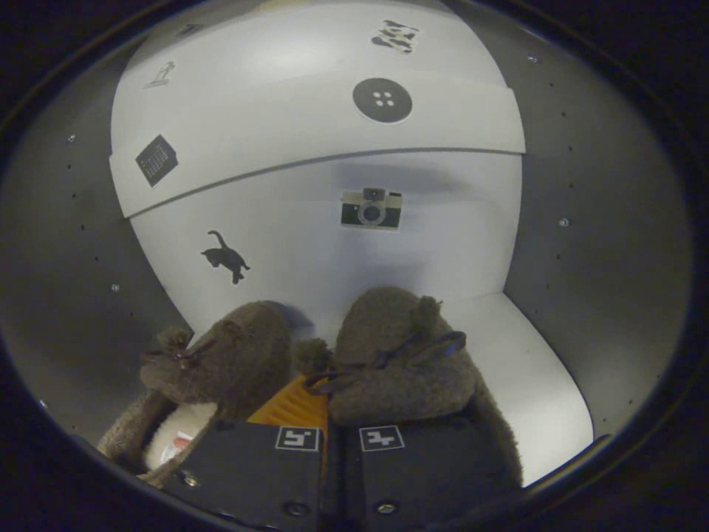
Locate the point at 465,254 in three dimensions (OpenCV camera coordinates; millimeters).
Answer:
(91, -11, 184)

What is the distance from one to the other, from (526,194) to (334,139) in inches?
5.87

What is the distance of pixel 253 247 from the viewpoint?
6.63 inches

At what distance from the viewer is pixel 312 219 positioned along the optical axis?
0.528 ft

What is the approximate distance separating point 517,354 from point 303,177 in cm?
22.8

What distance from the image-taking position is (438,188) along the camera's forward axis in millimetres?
153

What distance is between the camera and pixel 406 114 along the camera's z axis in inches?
4.88

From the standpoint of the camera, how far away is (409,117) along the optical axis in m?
0.125

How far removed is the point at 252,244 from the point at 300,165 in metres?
0.074

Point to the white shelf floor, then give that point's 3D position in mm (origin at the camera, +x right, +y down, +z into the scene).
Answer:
(529, 377), at (142, 98, 133)

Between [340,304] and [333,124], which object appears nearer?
[333,124]

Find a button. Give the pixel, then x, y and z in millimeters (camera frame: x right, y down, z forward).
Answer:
(382,100), at (20, -121, 118)

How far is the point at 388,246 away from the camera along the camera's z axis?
17.6 cm

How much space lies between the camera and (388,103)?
120 millimetres

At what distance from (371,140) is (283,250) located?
0.352 ft

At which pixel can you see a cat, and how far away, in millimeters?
[225, 258], 173 millimeters

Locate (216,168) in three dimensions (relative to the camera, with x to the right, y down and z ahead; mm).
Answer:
(-92, -78, 133)

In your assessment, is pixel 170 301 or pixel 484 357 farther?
pixel 170 301

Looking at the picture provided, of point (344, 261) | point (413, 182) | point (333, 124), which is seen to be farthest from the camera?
point (344, 261)

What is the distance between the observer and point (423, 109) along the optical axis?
122mm
